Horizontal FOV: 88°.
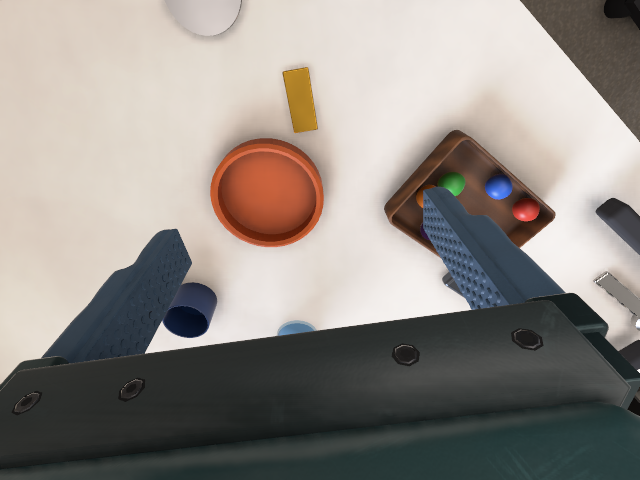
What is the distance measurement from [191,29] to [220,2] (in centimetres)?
3.5

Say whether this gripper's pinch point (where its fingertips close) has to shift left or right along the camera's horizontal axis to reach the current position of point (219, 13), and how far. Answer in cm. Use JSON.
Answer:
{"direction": "left", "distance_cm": 8.1}

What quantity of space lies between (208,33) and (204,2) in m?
0.023

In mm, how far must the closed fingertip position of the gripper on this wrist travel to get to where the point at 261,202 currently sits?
250

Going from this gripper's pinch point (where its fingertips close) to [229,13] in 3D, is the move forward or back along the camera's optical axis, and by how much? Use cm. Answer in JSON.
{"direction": "forward", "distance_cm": 14.2}

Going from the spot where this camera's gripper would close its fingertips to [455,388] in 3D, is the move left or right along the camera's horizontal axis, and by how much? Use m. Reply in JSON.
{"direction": "right", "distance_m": 0.030}

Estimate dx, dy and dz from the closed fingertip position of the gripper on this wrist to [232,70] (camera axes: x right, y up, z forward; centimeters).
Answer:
(-7.7, 16.0, 17.0)

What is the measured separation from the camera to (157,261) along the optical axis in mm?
130

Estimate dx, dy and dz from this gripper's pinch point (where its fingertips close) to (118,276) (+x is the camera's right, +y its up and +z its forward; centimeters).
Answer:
(-6.5, -1.9, -3.2)

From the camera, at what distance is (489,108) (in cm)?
34.8

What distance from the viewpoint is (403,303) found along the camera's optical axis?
0.487 m

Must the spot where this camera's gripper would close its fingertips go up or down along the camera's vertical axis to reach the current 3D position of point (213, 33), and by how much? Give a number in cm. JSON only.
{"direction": "up", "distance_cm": 18.3}

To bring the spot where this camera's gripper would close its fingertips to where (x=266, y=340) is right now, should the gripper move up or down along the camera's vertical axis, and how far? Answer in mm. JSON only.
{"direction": "down", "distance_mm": 26}

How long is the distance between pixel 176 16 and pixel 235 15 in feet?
0.172

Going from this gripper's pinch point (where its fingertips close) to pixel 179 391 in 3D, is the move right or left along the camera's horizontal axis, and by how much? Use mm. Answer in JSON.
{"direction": "left", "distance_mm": 17}

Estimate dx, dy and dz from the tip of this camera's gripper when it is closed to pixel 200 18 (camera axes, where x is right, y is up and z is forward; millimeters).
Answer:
(-98, 192, 144)

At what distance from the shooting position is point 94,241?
1.371ft

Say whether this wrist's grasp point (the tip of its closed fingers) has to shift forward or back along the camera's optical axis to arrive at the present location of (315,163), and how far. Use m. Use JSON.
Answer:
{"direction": "forward", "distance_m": 0.221}

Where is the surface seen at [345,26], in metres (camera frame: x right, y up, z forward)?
(0.024, 0.198, 0.306)

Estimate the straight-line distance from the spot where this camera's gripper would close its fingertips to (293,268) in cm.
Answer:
30.0
